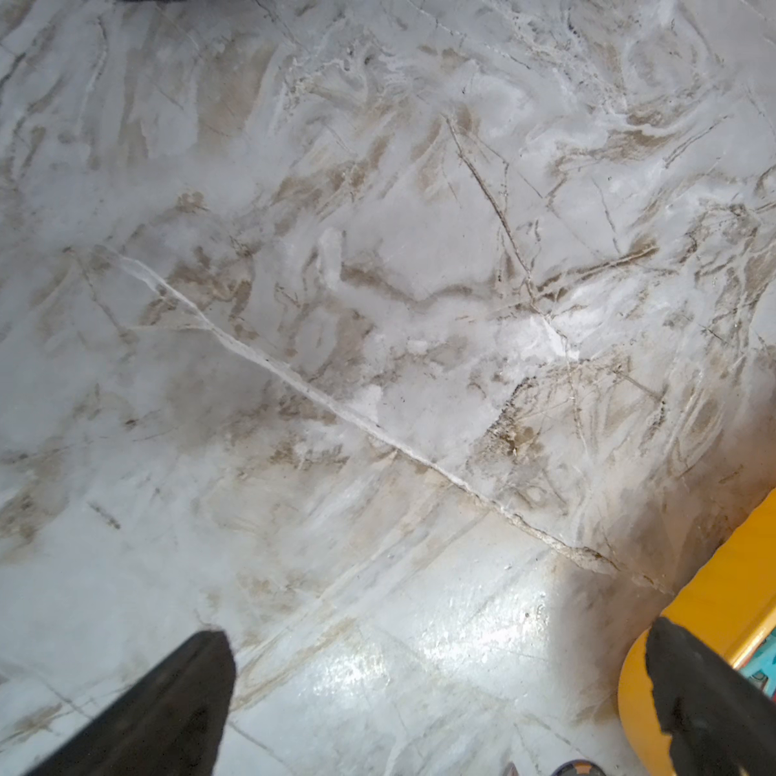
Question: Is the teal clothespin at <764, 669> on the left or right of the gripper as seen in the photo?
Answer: right

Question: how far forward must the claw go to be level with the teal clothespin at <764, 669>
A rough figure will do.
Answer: 3 in

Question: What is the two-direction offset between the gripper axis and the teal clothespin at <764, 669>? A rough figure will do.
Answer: 7 in to the right, then 6 in down

